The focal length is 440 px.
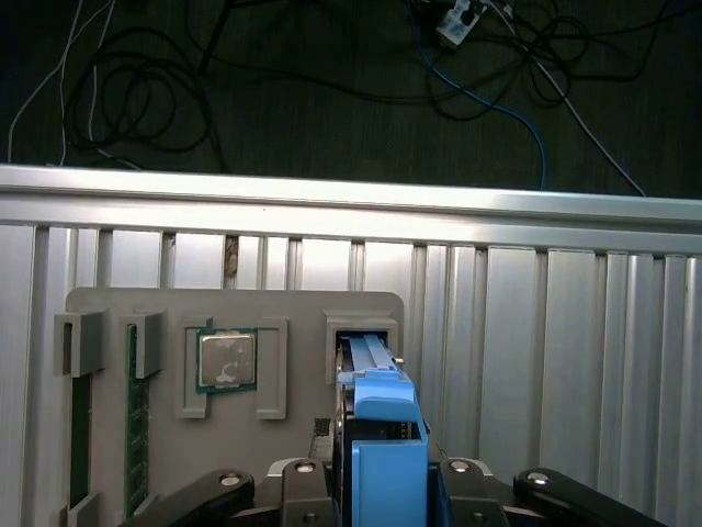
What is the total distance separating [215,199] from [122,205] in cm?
5.9

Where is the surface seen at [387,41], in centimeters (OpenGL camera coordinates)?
(9.5, 58.8, -111.2)

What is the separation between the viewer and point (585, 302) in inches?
11.06

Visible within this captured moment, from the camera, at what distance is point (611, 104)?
1128 millimetres

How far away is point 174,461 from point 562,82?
48.90 inches

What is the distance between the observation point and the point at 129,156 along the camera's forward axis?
109.6 centimetres

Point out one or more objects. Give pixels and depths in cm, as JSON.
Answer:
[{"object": "grey holder plate", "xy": [297, 313], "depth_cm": 26.6}, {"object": "green memory stick", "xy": [135, 422], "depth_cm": 24.7}, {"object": "disk", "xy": [372, 354], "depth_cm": 18.1}, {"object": "processor chip", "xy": [227, 358], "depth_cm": 25.7}]

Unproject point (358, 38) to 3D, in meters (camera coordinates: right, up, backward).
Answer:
(0.018, 0.592, -1.110)

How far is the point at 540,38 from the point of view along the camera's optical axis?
44.16 inches

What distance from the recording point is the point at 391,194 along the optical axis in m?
0.275

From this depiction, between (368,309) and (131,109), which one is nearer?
(368,309)

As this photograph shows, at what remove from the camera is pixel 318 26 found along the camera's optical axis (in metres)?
1.107

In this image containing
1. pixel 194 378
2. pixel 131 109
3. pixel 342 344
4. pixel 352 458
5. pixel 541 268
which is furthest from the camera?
pixel 131 109

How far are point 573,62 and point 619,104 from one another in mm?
166

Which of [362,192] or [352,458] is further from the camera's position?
[362,192]

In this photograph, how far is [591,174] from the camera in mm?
1128

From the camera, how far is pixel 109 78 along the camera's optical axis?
1097 millimetres

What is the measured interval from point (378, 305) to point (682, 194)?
4.067 ft
